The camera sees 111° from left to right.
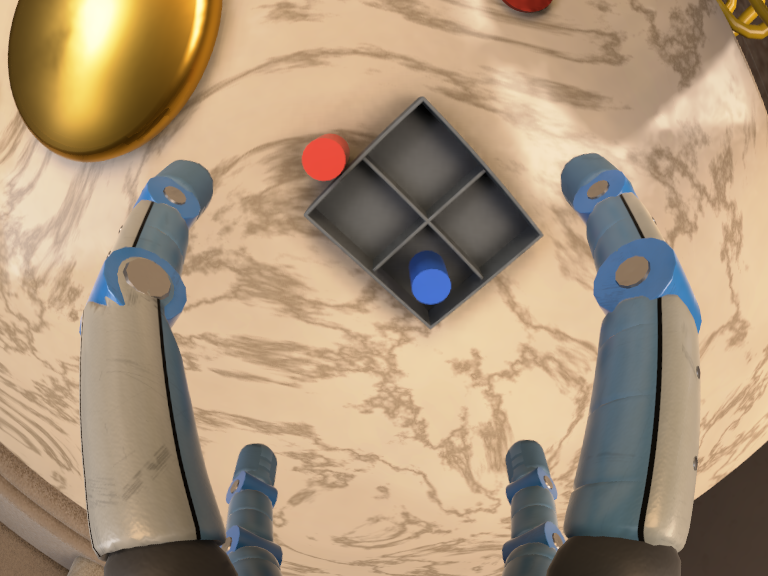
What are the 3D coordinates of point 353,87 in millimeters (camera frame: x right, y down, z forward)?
(-24, -159, 285)

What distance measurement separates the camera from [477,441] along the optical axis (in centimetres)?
46.6

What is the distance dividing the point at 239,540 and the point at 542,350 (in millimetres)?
369

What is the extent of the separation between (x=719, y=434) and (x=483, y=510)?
46.8 centimetres

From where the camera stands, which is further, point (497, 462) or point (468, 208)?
point (497, 462)

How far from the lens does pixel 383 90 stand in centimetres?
28.7

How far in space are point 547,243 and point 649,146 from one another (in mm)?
143

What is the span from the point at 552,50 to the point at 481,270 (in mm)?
205

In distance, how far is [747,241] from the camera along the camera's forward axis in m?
0.338

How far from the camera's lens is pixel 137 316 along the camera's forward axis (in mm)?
55

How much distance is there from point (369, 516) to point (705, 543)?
5.768ft

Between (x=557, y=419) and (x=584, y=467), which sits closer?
(x=584, y=467)

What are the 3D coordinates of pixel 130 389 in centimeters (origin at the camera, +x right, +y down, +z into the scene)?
(-3.6, 1.4, 4.6)

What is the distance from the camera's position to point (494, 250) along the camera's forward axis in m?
0.346

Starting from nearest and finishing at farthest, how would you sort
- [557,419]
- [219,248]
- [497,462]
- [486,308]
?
1. [219,248]
2. [486,308]
3. [557,419]
4. [497,462]

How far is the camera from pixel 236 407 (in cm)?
44.0

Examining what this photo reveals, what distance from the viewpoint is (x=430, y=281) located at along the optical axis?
316 millimetres

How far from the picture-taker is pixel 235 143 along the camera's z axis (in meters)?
0.304

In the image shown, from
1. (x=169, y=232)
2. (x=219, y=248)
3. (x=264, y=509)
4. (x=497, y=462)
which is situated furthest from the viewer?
(x=497, y=462)

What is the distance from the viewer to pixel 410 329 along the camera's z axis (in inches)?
15.25

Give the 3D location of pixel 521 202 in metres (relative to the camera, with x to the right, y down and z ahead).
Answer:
(0.121, -0.075, 0.328)

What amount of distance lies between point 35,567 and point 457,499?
227.7cm

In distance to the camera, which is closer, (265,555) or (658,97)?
(265,555)
